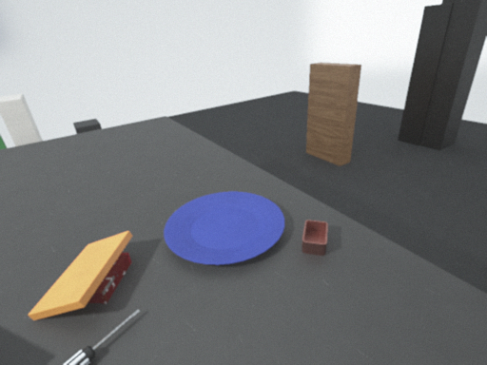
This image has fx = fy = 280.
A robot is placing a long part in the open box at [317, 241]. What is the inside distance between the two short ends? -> 6.3cm
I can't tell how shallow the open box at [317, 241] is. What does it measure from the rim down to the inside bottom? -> 2.3cm
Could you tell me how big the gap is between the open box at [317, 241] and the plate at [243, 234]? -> 3.9cm
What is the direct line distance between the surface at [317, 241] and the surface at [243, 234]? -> 14.2cm
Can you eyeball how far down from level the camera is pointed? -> 28 degrees
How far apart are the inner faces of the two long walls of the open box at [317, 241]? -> 3.7cm
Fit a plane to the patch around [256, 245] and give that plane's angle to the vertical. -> 76 degrees
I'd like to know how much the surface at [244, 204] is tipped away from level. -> 16 degrees
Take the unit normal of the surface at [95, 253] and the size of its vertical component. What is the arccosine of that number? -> 20 degrees
